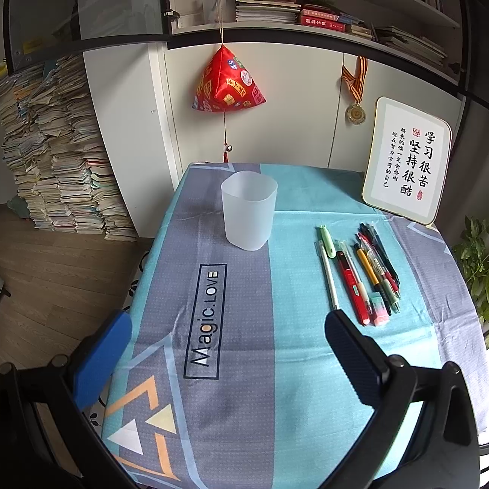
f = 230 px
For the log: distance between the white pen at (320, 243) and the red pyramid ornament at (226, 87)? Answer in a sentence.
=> A string stretched from the white pen at (320, 243) to the red pyramid ornament at (226, 87) would measure 410 millimetres.
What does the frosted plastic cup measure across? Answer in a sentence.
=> In reality, the frosted plastic cup is 71 millimetres wide.
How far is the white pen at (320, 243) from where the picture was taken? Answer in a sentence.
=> The range from the camera to the white pen at (320, 243) is 352 millimetres.
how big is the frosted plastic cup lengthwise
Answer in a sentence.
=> Measured along its longest side, the frosted plastic cup is about 115 millimetres.
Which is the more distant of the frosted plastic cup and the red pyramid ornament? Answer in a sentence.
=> From the camera's viewpoint, the farther of the frosted plastic cup and the red pyramid ornament is the red pyramid ornament.
